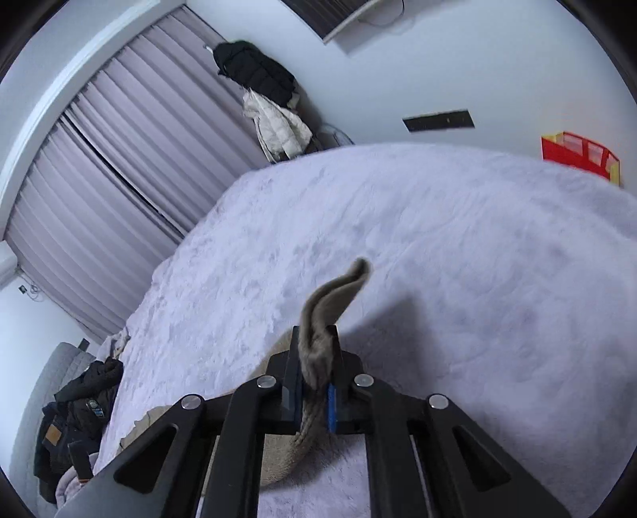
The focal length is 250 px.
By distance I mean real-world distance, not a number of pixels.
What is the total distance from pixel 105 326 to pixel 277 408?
254.0cm

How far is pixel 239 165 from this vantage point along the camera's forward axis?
5.587 feet

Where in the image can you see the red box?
(581, 157)

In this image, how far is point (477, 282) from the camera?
4.45 inches

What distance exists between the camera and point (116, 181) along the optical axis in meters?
1.320

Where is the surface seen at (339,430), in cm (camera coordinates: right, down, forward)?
(0.9, 5.1, 6.6)

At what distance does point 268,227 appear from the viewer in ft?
1.455

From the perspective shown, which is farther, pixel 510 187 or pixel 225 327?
pixel 225 327

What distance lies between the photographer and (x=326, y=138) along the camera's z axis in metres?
1.691

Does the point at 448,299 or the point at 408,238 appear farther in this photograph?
the point at 408,238

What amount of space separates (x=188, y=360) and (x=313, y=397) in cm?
36.3

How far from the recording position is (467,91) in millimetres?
593

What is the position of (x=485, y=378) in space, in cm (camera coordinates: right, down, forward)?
(7.8, 4.8, 8.2)

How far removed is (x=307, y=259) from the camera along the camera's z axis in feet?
0.891

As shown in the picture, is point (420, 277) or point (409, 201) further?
point (409, 201)

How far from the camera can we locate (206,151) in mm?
1554

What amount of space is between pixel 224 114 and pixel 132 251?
1291 millimetres

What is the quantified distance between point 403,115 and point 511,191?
46.04 inches
